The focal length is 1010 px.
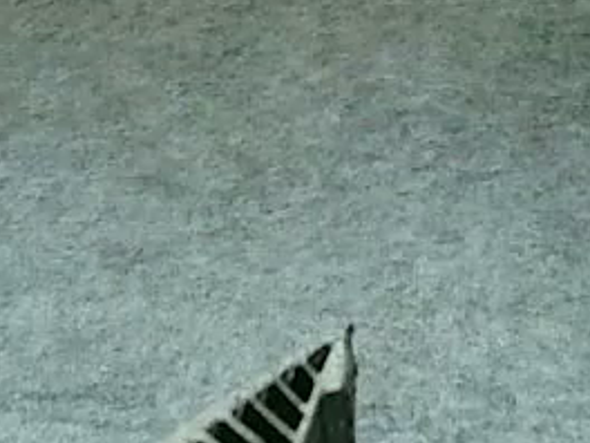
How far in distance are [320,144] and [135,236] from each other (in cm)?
5.9

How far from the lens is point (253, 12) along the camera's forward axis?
1.160 feet

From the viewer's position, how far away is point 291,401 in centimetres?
11.7

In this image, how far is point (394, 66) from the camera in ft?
1.04

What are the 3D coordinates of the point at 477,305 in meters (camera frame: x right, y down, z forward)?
(0.045, 0.021, 0.246)

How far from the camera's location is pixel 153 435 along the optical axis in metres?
0.24

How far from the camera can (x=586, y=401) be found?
222 mm

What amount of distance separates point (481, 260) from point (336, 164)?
0.06 m

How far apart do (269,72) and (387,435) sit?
0.14 m

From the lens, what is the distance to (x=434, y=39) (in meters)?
0.32

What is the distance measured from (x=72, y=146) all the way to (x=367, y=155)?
0.09 meters

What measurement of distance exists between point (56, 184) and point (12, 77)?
0.203 ft

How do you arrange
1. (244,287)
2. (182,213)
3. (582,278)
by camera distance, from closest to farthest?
(582,278) → (244,287) → (182,213)

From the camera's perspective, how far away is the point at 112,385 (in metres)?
0.25

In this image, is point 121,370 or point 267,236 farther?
point 267,236

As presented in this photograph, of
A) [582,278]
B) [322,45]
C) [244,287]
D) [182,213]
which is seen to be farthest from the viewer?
[322,45]

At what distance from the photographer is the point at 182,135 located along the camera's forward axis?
315 millimetres

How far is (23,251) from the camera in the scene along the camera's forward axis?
29.2cm

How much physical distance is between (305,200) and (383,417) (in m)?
0.08

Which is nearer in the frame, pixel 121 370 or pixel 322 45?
pixel 121 370

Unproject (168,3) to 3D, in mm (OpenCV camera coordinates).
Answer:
(-45, -78, 366)

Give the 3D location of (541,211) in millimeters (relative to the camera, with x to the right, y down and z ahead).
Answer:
(66, -3, 264)

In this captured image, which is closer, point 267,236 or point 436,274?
point 436,274
